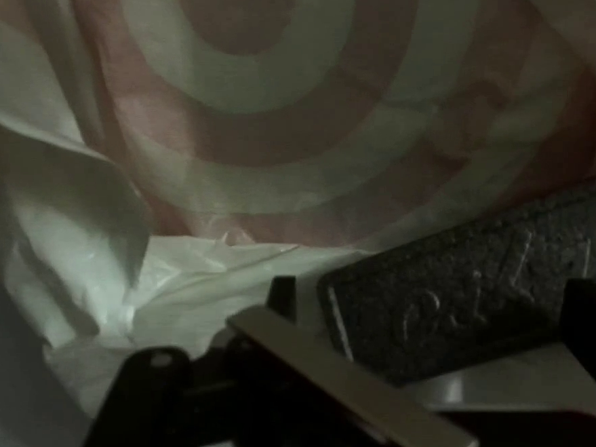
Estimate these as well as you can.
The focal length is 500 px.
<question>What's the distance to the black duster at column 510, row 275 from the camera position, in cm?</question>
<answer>Roughly 17.1 cm from the viewpoint.</answer>
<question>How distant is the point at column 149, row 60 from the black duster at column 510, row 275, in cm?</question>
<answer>I'd say 15.5 cm.</answer>
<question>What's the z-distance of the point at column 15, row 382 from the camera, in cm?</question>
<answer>Roughly 30.0 cm from the viewpoint.</answer>
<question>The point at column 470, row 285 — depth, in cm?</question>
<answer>The point at column 470, row 285 sits about 17.6 cm away.</answer>
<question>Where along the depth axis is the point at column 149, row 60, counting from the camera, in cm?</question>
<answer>About 19.3 cm from the camera.</answer>
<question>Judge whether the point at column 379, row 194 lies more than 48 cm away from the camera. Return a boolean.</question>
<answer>false</answer>
